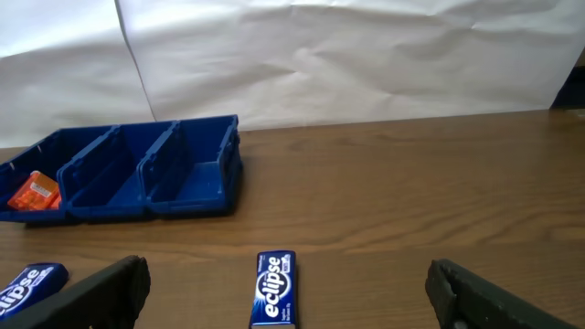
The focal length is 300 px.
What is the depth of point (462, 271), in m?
0.08
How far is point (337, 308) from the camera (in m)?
0.27
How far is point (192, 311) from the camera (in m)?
0.27
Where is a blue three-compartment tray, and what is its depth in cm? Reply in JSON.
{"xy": [144, 164], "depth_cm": 35.3}
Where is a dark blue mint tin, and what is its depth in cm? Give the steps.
Location: (275, 296)
Endpoints: (255, 289), (295, 289)
Size in the image = 295 - 255 = 40 px
Actual size ≈ 3.6 cm
Distance from the camera = focal length * actual size / size in the image = 300 * 3.6 / 40 = 27.0 cm
